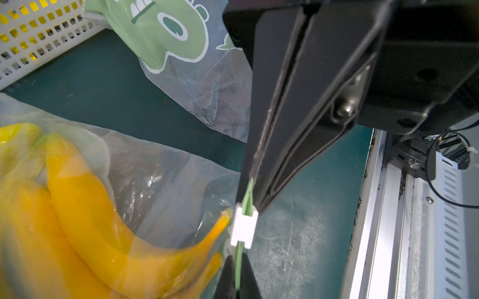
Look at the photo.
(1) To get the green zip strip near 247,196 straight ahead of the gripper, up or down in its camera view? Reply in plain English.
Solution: Judging by the wrist camera, the tool tip reaches alignment with the green zip strip near 247,196 by moving up.
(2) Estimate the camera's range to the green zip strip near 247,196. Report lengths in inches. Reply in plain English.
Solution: Along the camera's viewing axis, the green zip strip near 247,196 is 3.0 inches out.
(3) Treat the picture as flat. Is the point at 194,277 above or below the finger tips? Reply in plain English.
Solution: In the picture, the point at 194,277 is below the finger tips.
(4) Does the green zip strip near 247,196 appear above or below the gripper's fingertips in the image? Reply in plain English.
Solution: In the image, the green zip strip near 247,196 is above the gripper's fingertips.
